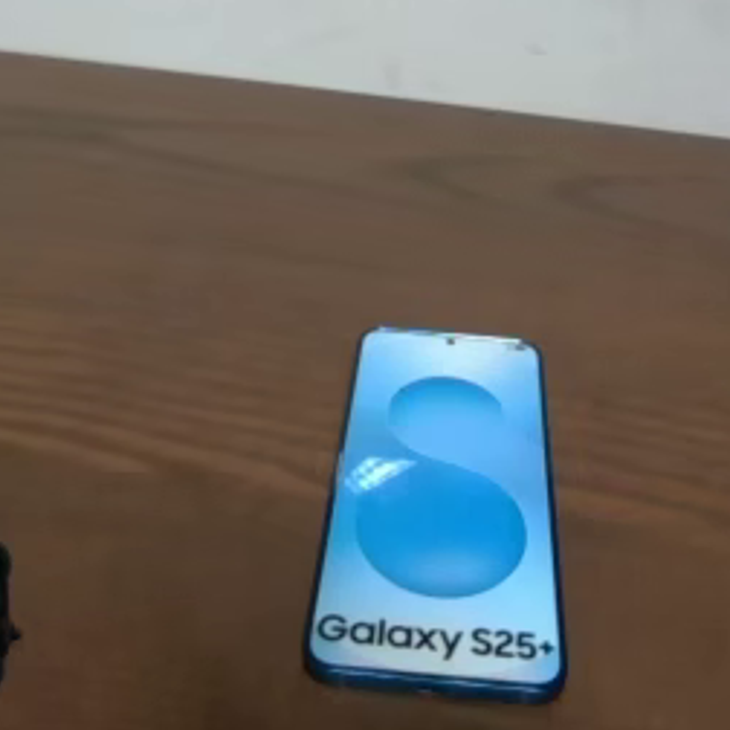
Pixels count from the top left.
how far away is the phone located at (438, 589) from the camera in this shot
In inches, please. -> 11.1
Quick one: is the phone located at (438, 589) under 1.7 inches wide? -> no
